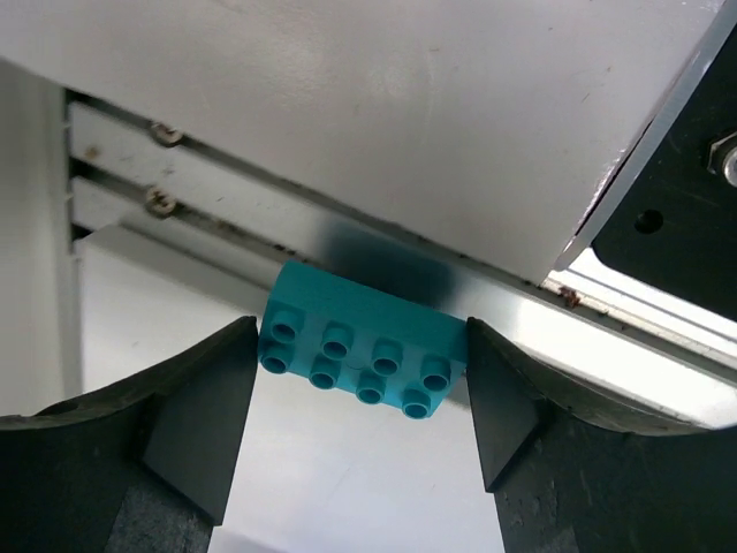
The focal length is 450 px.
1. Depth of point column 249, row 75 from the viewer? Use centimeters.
11.1 cm
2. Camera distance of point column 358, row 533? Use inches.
8.4 in
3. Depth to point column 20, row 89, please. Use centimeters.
16.2 cm
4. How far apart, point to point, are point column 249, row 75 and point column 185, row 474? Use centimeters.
9.3 cm
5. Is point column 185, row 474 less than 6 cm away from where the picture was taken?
no
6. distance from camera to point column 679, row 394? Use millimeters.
163 mm
